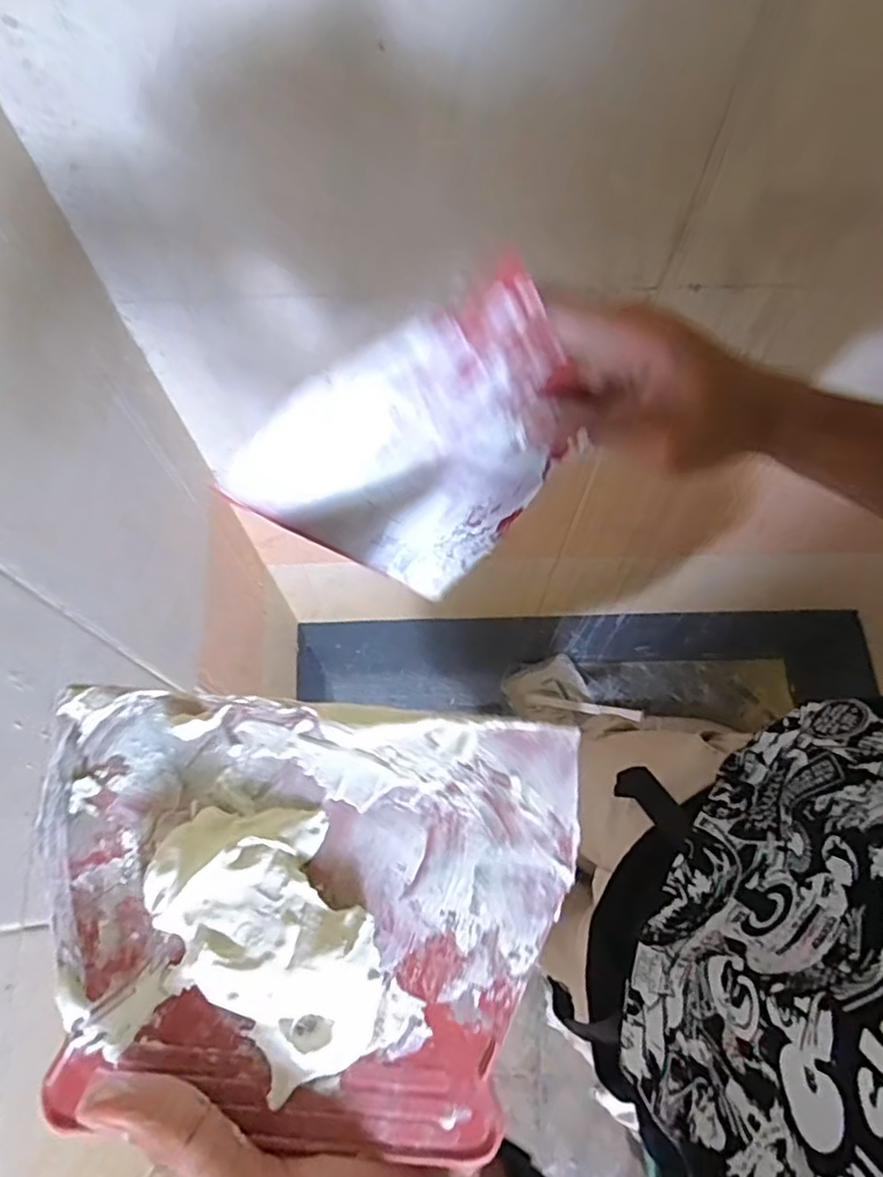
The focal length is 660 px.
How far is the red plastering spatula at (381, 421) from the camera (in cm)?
29.5
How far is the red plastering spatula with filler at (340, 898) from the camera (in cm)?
20.9
